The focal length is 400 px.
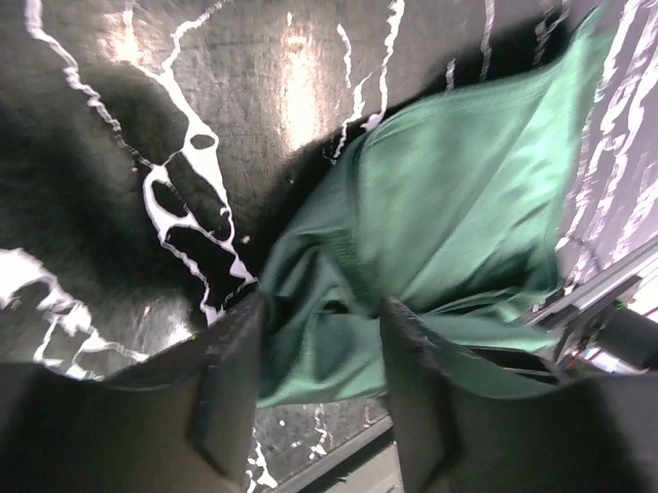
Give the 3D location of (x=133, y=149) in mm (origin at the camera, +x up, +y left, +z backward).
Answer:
(27, 53, -106)

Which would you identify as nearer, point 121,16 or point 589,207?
point 121,16

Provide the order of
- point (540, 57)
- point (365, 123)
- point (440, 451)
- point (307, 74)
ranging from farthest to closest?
point (540, 57) → point (365, 123) → point (307, 74) → point (440, 451)

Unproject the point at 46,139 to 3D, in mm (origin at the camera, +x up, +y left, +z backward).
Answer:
(26, 67, -94)

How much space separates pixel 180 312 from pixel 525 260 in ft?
0.70

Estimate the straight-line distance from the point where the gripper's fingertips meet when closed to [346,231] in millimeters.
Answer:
30

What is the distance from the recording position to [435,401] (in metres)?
0.08

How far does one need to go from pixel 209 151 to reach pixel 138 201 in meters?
0.03

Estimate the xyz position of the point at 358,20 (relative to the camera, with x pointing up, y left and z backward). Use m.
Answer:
(0.074, -0.009, -0.128)

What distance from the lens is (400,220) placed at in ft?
0.59

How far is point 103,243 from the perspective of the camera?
0.369 feet

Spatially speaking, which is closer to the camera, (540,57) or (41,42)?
(41,42)

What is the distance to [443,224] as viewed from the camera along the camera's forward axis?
19.6 cm

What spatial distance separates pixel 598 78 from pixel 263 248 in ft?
0.75

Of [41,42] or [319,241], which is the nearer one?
[41,42]

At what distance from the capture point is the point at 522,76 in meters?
0.19

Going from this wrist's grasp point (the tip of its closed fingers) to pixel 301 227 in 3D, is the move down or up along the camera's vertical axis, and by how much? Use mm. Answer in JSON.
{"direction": "up", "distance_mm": 28}

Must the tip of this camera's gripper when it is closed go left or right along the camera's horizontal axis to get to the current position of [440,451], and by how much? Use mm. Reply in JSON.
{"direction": "right", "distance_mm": 23}

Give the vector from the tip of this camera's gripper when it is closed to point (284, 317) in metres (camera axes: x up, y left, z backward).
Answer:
(-0.007, 0.016, -0.006)

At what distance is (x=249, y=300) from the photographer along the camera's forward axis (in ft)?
0.43

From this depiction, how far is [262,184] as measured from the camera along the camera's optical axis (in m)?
0.14

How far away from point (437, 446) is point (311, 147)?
10.0cm

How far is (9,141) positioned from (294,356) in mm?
105

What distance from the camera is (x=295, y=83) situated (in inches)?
4.94

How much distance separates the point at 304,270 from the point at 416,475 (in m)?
0.08

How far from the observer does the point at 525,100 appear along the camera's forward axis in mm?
185

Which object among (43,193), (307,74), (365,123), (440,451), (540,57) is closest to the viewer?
(440,451)
